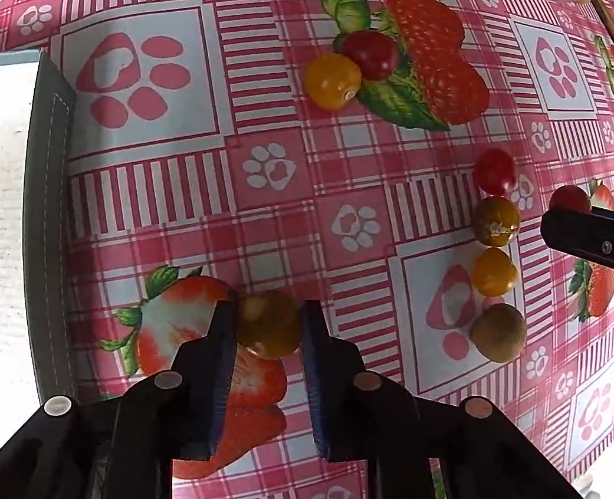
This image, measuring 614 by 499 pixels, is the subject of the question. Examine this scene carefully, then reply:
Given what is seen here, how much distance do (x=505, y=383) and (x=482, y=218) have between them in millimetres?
91

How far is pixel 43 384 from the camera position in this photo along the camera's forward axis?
8.2 centimetres

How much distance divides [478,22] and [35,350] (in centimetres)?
25.2

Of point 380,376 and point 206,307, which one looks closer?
point 380,376

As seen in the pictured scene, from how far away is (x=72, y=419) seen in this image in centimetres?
5.9

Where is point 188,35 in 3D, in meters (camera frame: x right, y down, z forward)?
(-0.047, -0.088, 0.125)

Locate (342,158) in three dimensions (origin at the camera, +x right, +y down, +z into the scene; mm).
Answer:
(15, -36, 140)

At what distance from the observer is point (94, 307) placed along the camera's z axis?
0.382 feet

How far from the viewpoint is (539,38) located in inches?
6.98

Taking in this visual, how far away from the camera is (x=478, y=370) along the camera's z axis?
0.517ft

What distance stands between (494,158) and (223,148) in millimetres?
116

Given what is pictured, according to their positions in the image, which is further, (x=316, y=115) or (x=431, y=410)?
(x=316, y=115)

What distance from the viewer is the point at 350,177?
14.1 centimetres

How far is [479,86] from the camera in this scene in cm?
15.9

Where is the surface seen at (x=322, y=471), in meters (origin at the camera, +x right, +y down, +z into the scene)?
(0.009, 0.097, 0.138)

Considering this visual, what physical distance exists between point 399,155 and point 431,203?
2.5 centimetres

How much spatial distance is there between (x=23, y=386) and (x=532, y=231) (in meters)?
0.25

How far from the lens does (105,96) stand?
116 mm

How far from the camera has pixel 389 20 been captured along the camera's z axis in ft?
0.48

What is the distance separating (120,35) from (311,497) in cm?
21.7
